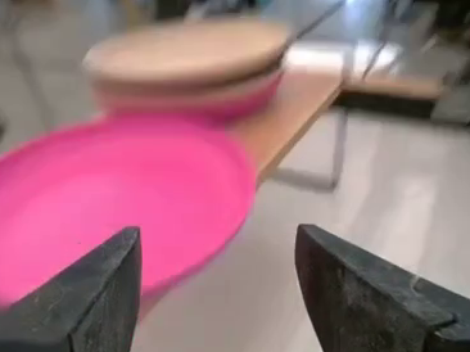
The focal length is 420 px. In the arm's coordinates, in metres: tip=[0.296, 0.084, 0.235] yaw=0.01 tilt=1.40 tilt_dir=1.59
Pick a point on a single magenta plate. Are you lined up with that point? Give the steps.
Single magenta plate: pixel (100, 211)
Where the gripper would land if it went straight down: below the picture
Gap right in the picture ≈ -0.077 m
Gap up in the picture ≈ 0.151 m
Picture right, in the arm's axes = (cos(yaw), sin(yaw)) = (cos(0.01), sin(0.01)) = (1.000, 0.010)
Picture up, in the arm's axes = (-sin(yaw), cos(yaw)) = (-0.010, 1.000)
Move = gap right * picture right + gap up * picture up = -0.077 * (1.000, 0.010) + 0.151 * (-0.010, 1.000) = (-0.079, 0.150) m
Goal = tip + move = (0.296, 0.084) + (-0.079, 0.150) = (0.217, 0.234) m
Length of the move = sqrt((-0.079)^2 + 0.150^2) = 0.170 m
Lined up (within 0.02 m)? 0.170 >= 0.02, so no
